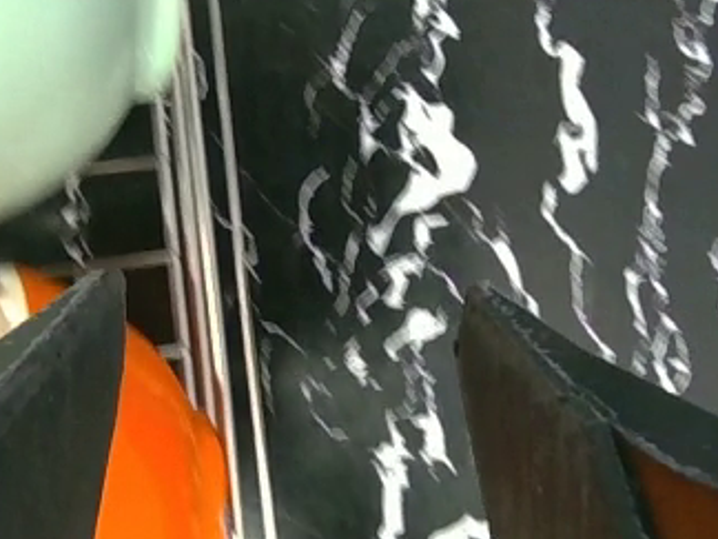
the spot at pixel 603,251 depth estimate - 12.7 inches.
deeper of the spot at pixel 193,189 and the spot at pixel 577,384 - The spot at pixel 193,189.
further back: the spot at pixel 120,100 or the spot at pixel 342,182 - The spot at pixel 342,182.
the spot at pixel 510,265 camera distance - 12.5 inches.
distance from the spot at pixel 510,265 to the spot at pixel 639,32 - 3.9 inches.
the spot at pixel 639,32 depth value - 12.6 inches.
